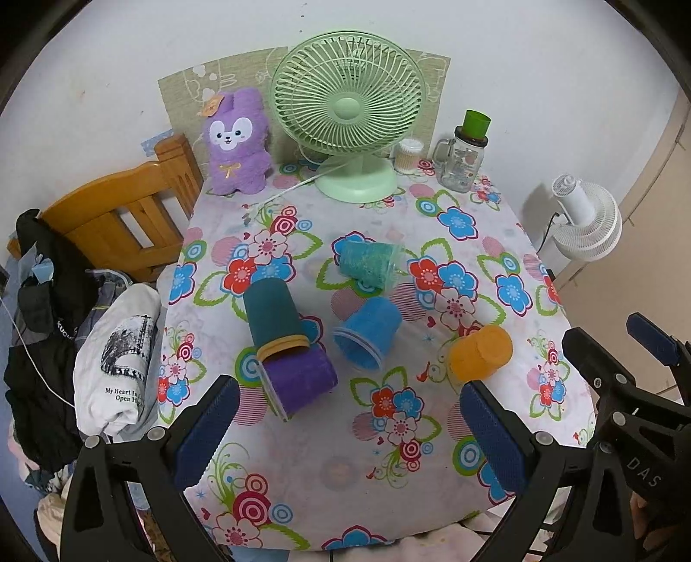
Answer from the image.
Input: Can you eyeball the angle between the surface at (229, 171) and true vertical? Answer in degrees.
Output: 11 deg.
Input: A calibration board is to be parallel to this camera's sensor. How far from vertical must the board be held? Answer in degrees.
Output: 57 deg.
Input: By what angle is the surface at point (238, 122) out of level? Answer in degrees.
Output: 51 deg.
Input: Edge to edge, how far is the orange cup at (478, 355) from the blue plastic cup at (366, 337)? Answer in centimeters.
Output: 7.8 cm.
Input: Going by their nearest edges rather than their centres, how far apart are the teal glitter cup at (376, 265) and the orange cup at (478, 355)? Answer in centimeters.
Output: 11.1 cm.
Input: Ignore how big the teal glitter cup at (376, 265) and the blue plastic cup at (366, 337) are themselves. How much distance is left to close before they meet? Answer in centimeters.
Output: 2.2 cm.
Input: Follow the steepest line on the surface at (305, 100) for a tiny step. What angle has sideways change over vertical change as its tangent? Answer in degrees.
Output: 5 deg.
